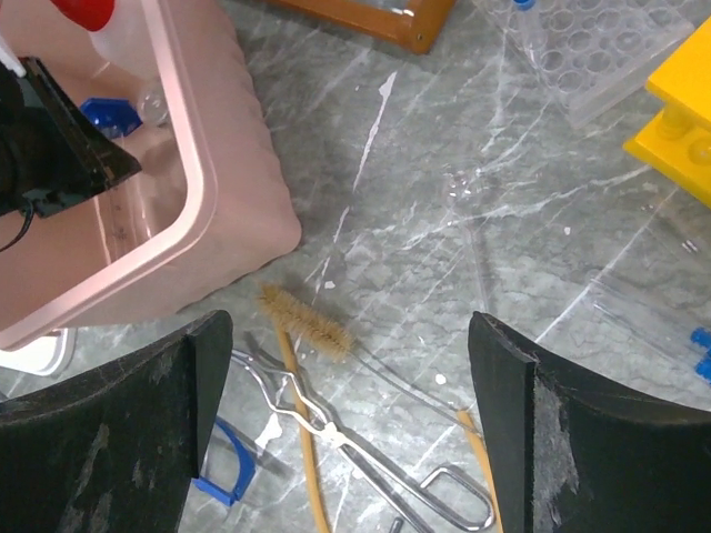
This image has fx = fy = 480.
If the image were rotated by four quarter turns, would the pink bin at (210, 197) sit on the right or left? left
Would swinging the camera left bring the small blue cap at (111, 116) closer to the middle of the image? yes
